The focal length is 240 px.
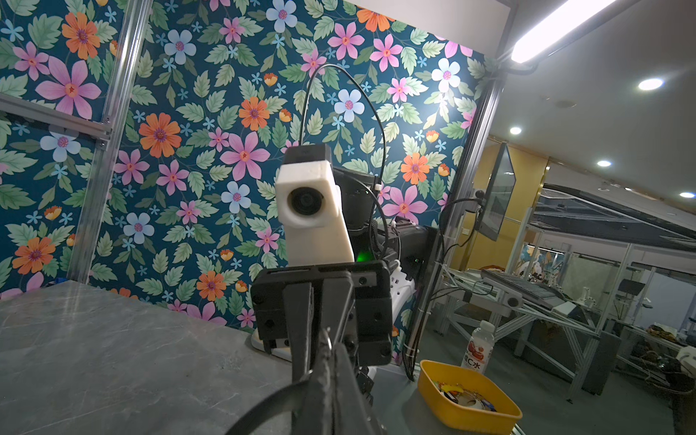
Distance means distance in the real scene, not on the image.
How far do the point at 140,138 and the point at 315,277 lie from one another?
80.1 cm

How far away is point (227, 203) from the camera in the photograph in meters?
0.731

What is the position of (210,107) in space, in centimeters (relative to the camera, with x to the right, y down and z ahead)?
(-35.4, -30.4, 70.0)

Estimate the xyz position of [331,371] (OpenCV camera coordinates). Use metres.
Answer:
(-0.001, 0.045, 0.077)

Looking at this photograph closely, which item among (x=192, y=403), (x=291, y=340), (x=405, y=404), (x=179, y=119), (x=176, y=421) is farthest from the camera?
(x=179, y=119)

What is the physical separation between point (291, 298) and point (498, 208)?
74.2cm

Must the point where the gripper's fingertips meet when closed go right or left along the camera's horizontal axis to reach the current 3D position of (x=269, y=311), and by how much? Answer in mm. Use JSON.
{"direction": "left", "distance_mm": 47}

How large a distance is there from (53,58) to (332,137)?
2.092 ft

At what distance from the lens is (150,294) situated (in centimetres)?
74.3

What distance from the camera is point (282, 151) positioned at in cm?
71.9

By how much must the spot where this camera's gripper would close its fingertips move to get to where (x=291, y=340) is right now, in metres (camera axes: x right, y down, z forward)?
(-0.023, 0.012, 0.043)

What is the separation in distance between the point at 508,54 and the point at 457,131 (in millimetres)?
202

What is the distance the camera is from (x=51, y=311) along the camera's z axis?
0.542m

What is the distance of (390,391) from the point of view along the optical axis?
0.642 meters

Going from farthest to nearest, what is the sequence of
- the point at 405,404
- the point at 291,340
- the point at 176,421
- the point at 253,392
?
1. the point at 405,404
2. the point at 253,392
3. the point at 176,421
4. the point at 291,340

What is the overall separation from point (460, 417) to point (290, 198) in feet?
2.270

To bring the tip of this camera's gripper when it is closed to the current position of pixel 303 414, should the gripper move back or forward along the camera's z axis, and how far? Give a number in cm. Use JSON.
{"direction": "back", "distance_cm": 3.2}

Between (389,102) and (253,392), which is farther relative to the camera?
(389,102)

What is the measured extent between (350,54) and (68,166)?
79.0cm

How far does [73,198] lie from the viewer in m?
0.651

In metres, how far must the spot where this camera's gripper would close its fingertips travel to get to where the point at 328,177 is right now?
0.088

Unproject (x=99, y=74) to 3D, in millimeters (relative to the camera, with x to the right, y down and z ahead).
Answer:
(-603, -352, 625)

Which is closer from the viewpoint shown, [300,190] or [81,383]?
[300,190]

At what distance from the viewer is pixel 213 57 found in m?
0.687

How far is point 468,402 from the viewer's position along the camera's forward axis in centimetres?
66.5

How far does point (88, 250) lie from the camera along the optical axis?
2.324 ft

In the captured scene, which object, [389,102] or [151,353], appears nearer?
[151,353]
